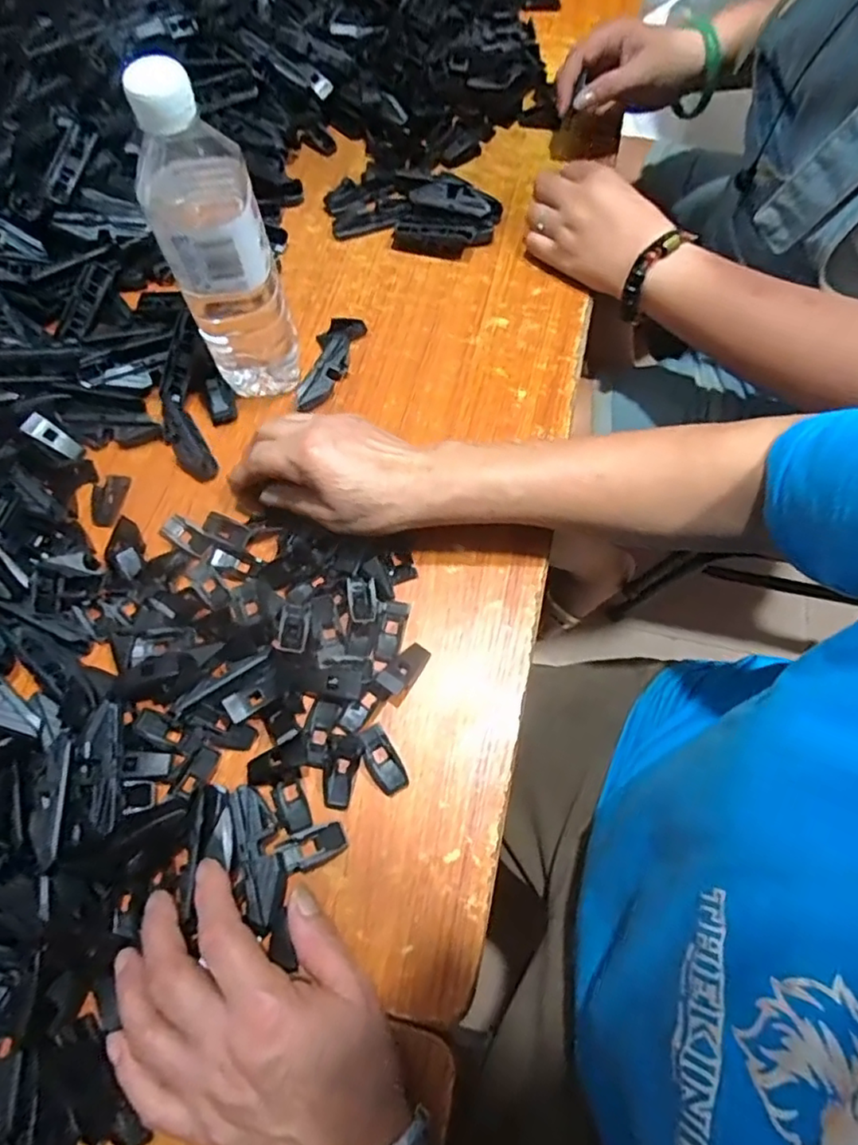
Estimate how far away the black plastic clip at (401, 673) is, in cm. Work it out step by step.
Opposite edges: (420, 645), (381, 701)
True size ≈ 4.4 cm
Apparent size = √((420 - 381)² + (701 - 645)²) = 68 px
Focal length ≈ 600 px
Depth = focal length × true size / apparent size = 600 × 4.4 / 68 = 38.8 cm
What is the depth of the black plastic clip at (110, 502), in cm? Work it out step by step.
Opposite edges: (115, 475), (96, 526)
True size ≈ 4.1 cm
Apparent size = √((115 - 96)² + (526 - 475)²) = 54 px
Depth = focal length × true size / apparent size = 600 × 4.1 / 54 = 45.6 cm
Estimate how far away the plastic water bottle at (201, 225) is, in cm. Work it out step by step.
Opposite edges: (151, 54), (259, 398)
True size ≈ 24.0 cm
Apparent size = √((259 - 151)² + (398 - 54)²) = 361 px
Depth = focal length × true size / apparent size = 600 × 24.0 / 361 = 39.9 cm
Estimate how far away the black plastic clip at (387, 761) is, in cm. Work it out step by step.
Opposite edges: (364, 729), (399, 792)
True size ≈ 4.4 cm
Apparent size = √((399 - 364)² + (792 - 729)²) = 72 px
Depth = focal length × true size / apparent size = 600 × 4.4 / 72 = 36.7 cm
